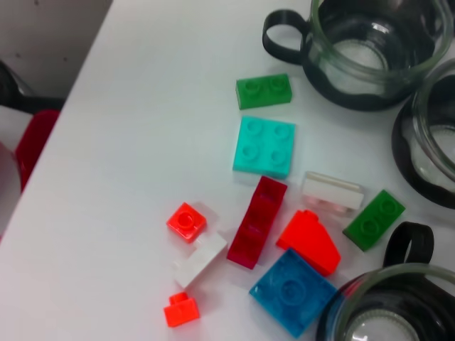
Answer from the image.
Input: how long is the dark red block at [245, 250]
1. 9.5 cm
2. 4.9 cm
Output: 2
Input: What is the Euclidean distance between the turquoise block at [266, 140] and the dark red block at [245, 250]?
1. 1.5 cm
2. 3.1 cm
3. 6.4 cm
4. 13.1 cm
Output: 3
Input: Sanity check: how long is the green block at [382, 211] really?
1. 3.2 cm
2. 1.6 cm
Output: 1
